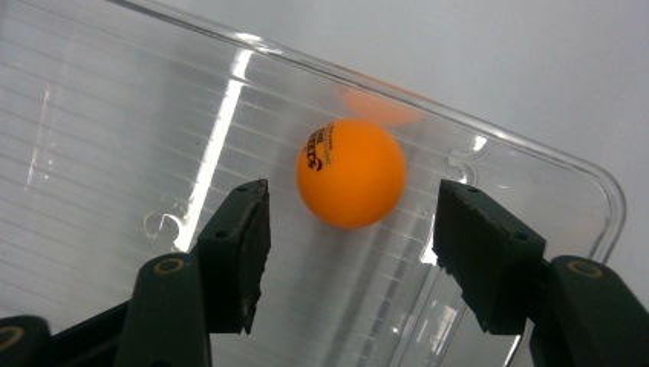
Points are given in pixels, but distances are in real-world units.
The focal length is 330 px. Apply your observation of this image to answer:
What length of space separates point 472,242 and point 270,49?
0.119 meters

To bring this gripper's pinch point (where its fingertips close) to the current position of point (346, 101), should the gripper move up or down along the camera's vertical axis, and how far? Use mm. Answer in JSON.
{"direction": "up", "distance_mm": 44}

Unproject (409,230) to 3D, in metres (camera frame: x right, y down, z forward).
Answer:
(0.039, 0.022, 0.155)

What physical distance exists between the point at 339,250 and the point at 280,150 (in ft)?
0.179

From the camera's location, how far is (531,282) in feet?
0.223

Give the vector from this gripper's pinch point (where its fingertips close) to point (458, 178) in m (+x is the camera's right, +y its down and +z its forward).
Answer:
(0.051, -0.010, 0.037)

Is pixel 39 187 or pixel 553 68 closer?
pixel 553 68

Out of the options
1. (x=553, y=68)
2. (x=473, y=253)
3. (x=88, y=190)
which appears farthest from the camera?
(x=88, y=190)

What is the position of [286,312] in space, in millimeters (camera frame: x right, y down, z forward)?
(-19, 64, 165)

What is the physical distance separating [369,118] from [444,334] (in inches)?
4.34

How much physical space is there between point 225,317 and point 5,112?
17.3 centimetres

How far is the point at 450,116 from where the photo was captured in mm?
148

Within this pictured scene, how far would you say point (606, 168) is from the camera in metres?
0.146

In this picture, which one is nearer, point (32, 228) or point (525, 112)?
point (525, 112)

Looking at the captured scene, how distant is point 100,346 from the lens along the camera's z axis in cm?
6.3

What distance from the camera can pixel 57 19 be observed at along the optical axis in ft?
0.508

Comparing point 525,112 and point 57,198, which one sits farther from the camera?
point 57,198

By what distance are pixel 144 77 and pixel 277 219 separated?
9.1cm

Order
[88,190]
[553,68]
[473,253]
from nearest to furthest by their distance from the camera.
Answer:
[473,253]
[553,68]
[88,190]

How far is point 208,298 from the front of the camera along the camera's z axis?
0.243 feet

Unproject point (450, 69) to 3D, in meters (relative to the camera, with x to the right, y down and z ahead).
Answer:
(0.055, -0.050, 0.145)

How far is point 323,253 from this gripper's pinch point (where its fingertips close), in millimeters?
54

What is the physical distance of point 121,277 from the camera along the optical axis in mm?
170

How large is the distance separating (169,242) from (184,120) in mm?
61

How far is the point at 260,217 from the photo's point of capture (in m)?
0.094

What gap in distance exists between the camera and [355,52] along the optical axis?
0.485ft

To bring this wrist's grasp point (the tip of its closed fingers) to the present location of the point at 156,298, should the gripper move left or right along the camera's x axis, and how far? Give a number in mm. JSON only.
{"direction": "left", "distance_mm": 39}
